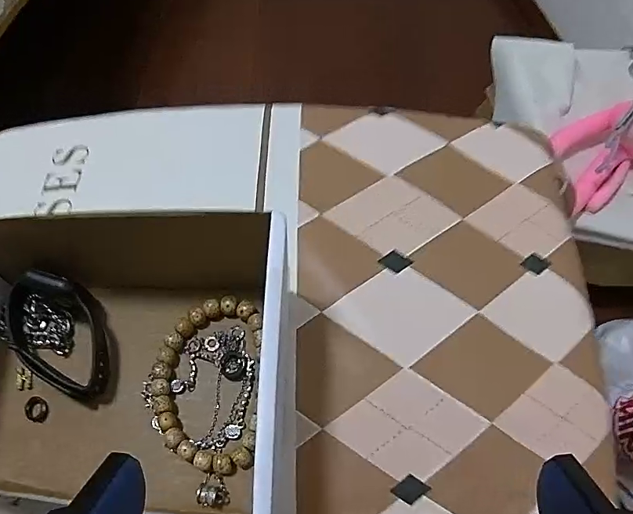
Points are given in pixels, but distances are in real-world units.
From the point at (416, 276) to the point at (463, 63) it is 98.2 centimetres.
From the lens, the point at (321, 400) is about 22.7 centimetres away.
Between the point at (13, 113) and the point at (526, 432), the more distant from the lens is the point at (13, 113).
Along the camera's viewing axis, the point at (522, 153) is 31.1 centimetres out.
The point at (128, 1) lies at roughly 121.1 centimetres from the camera.
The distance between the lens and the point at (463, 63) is 106.5 centimetres.
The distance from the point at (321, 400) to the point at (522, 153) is 21.7 centimetres.
